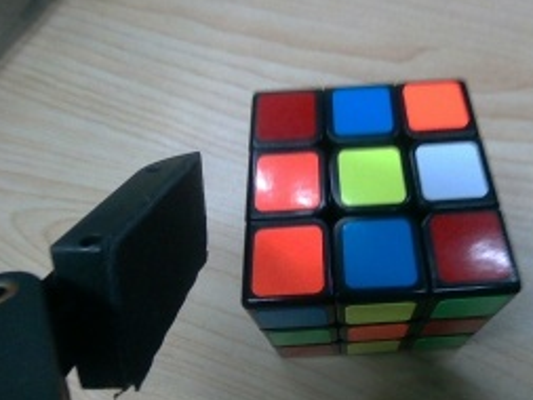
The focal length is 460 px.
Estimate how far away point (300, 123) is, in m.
0.105
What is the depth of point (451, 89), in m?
0.107
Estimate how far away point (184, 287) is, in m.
0.082
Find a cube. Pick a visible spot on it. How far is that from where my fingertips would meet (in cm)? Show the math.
Where the fingertips would meet: pixel (372, 194), depth: about 11.2 cm
Cube: pixel (376, 213), depth: about 9.1 cm
Forward = object depth - fingertip depth = 9.1 - 11.2 = -2.1 cm
Right of the fingertips: about -0.1 cm
Down from the fingertips: about 0.2 cm
Total distance = sqrt(forward^2 + right^2 + down^2) = sqrt((-2.1)^2 + (-0.1)^2 + 0.2^2) = 2.1 cm
